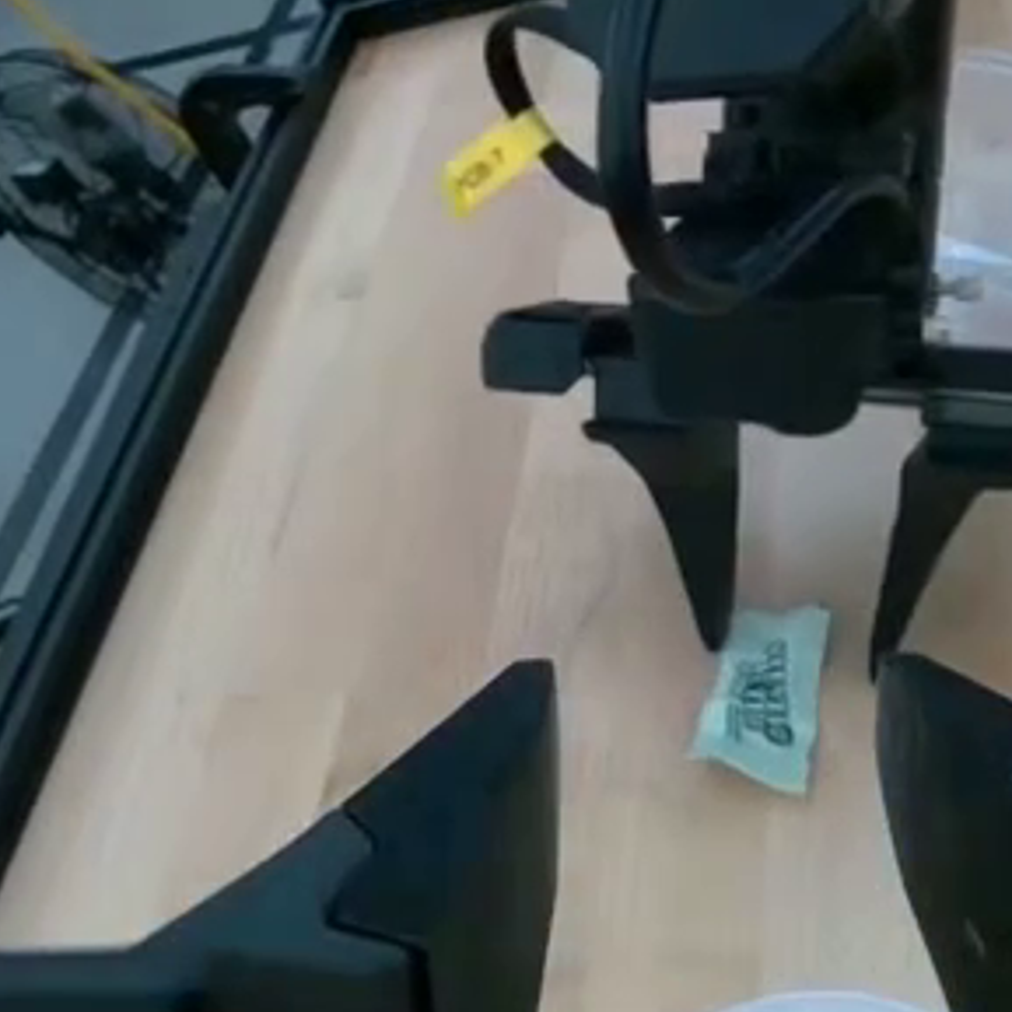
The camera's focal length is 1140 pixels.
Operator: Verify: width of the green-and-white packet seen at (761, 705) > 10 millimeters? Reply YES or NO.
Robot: YES
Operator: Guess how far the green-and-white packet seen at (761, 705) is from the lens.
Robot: 32.4 centimeters
